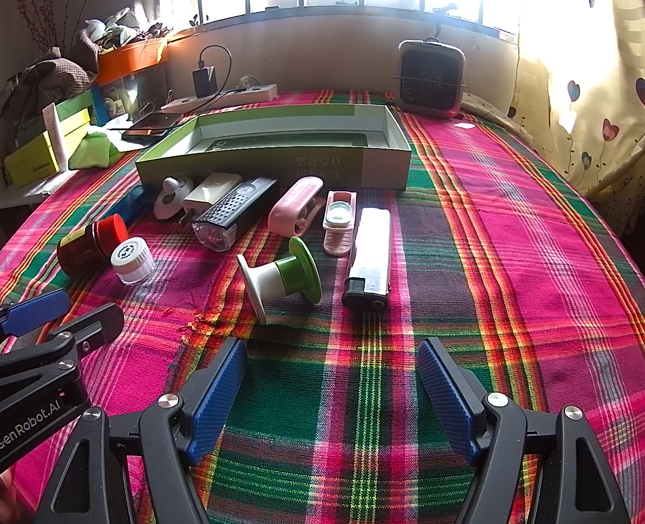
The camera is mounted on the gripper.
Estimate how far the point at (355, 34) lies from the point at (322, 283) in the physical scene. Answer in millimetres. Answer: ~634 millimetres
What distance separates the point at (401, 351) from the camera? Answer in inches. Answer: ~4.8 inches
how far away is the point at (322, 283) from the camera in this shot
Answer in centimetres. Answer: ~15.2 centimetres
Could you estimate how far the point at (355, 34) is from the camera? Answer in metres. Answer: ~0.498 metres
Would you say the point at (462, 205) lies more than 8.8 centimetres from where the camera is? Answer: yes
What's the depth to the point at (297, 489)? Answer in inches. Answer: ~3.1 inches
